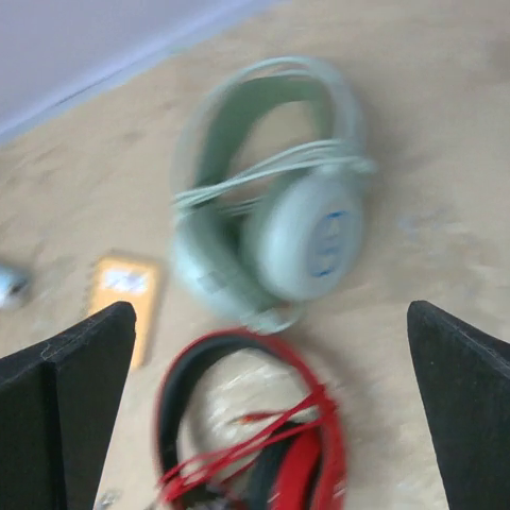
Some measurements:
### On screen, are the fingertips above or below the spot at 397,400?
Above.

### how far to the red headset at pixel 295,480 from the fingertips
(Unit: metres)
Approximately 0.215 m.

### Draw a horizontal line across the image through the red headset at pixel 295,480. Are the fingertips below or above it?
Above.

